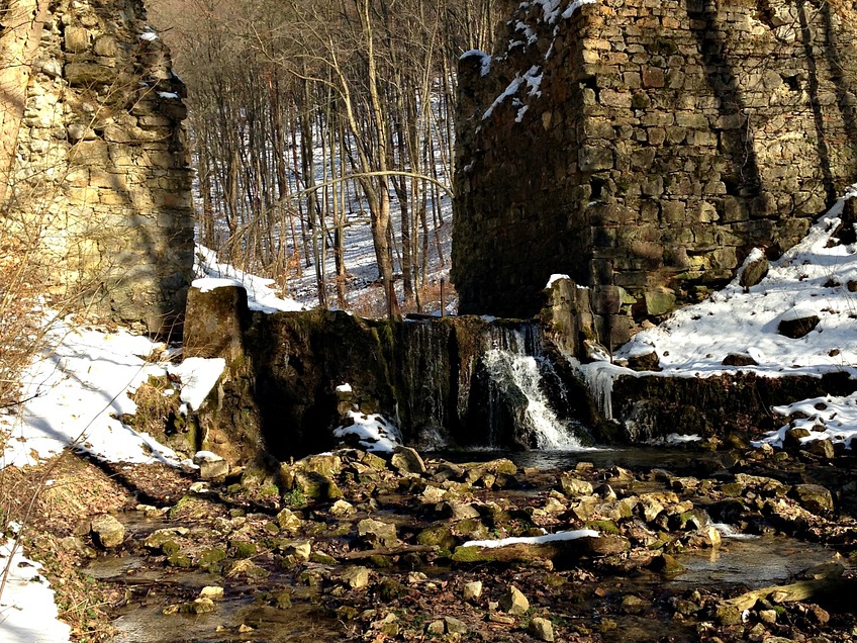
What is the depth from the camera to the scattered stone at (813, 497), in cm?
699.2
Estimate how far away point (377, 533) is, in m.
6.457
